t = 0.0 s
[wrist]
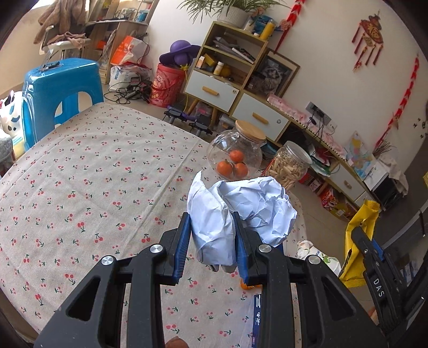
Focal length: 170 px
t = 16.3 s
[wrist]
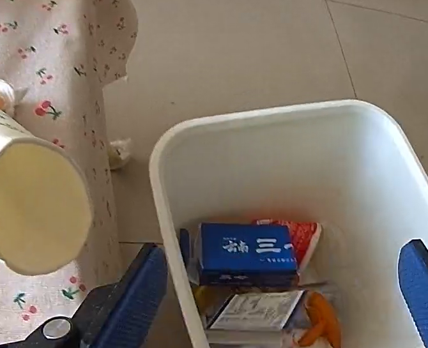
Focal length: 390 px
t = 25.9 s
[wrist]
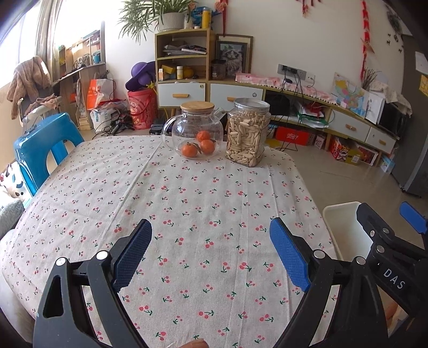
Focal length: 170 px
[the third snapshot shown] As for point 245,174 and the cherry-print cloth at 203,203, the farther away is point 245,174.
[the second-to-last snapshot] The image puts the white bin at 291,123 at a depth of 325 mm.
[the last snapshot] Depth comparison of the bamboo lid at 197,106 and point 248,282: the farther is the bamboo lid at 197,106.
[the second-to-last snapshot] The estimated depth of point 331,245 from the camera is 460 mm.
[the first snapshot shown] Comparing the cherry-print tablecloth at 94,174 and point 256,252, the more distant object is the cherry-print tablecloth at 94,174.
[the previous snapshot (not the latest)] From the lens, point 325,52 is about 753 mm away.
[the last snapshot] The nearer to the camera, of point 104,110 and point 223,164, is point 223,164.
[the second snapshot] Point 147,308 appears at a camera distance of 98 mm.
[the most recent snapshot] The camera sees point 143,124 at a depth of 1289 mm.
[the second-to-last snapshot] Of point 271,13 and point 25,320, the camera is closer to point 25,320.
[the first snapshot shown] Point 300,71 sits 985 mm from the camera.
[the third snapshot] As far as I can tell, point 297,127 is 1149 mm from the camera.
